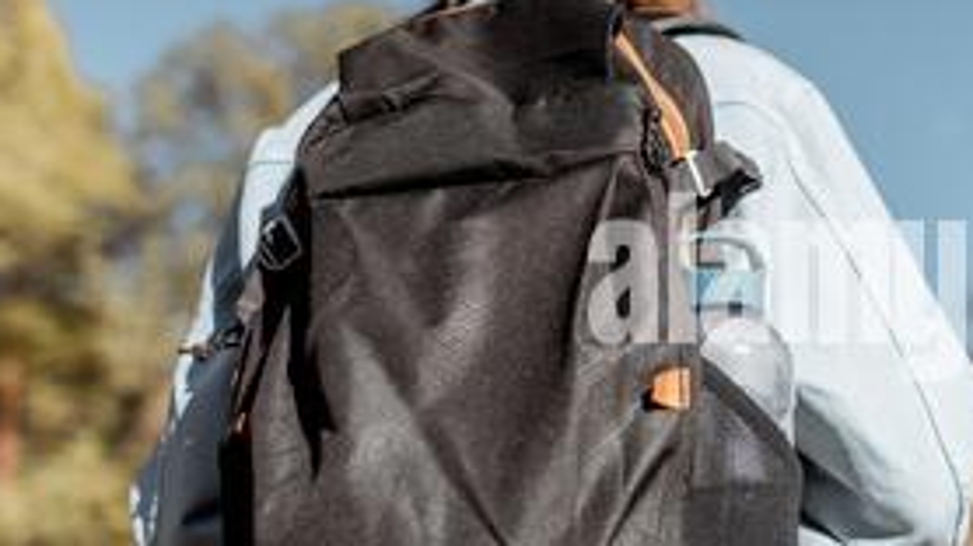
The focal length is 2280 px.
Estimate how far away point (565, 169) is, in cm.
134.4
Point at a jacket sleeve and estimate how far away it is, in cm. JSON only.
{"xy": [859, 358], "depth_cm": 140.4}
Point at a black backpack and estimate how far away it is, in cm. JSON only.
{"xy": [502, 439], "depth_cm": 129.2}
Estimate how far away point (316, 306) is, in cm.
134.0
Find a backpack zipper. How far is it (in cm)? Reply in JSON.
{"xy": [659, 103], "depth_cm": 139.0}
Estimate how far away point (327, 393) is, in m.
1.305
